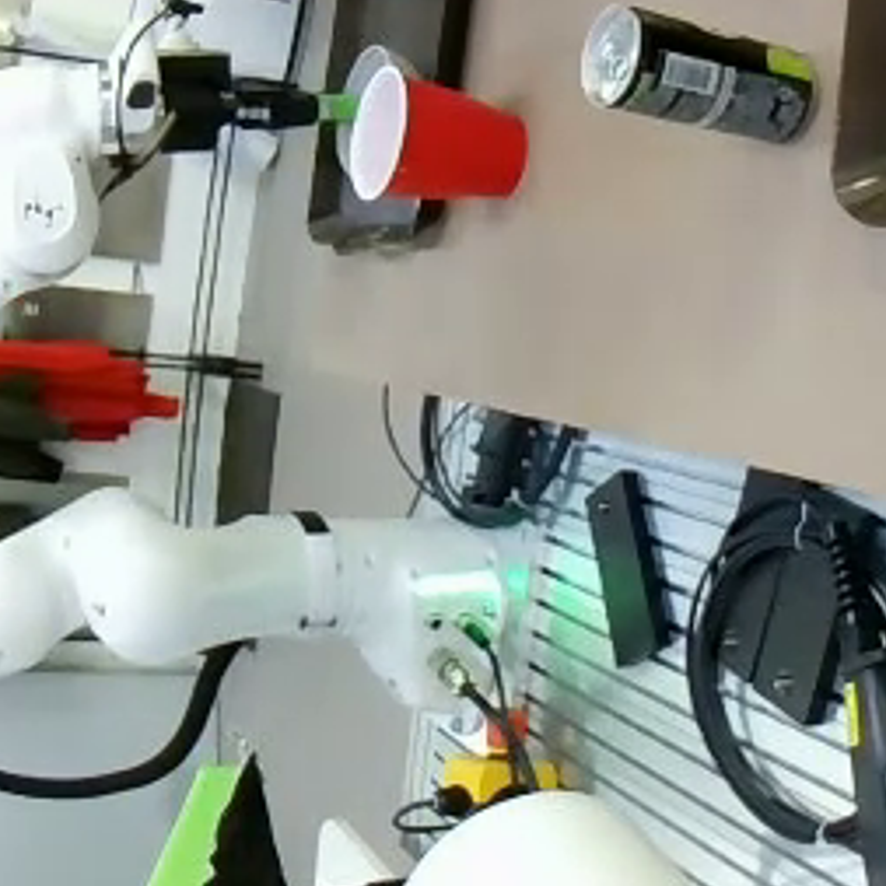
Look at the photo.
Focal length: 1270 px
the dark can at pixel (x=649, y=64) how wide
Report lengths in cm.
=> 4.8 centimeters
